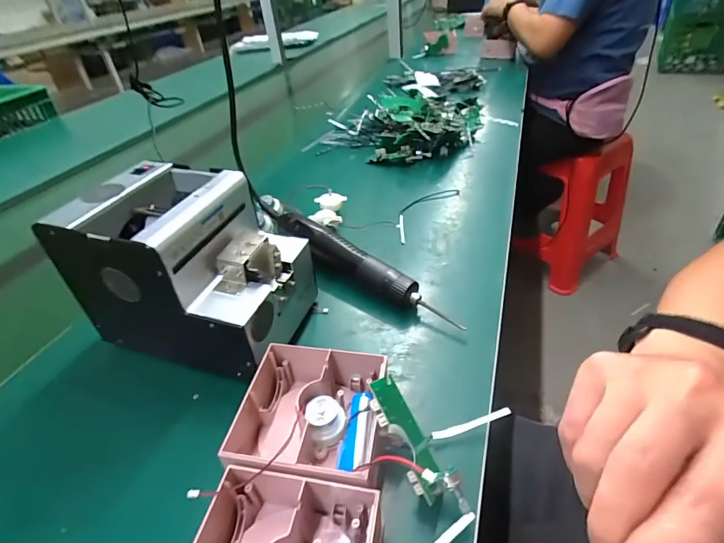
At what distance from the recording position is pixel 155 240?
0.959 ft

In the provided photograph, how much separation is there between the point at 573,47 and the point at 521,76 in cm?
13.8

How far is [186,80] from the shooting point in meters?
1.532

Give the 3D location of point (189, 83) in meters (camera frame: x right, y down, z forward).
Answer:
(-0.657, -0.715, 1.548)

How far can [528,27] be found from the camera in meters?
1.019

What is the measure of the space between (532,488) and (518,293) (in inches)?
42.76

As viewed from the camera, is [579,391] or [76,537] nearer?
[579,391]

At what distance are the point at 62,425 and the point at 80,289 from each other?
11.6 cm

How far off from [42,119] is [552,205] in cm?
157.0

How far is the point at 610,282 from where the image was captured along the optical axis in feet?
4.778

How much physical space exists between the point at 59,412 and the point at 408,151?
0.593 metres

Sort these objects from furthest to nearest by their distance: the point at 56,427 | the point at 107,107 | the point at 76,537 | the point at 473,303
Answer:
the point at 107,107
the point at 473,303
the point at 56,427
the point at 76,537

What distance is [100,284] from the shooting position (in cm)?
33.9

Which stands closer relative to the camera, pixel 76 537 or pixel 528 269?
pixel 76 537

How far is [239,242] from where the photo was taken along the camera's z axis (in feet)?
1.168

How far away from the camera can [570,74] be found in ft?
3.627

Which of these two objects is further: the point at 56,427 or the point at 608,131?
the point at 608,131

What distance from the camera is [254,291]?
345 millimetres

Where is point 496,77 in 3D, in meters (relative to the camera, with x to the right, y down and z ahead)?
(0.371, -0.534, 1.119)

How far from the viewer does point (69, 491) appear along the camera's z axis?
0.311 m

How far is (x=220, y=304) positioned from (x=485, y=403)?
0.239 metres

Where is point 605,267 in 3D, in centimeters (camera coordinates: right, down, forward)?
(92.8, -1.4, 154.8)

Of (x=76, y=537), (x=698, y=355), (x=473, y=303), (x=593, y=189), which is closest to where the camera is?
(x=698, y=355)
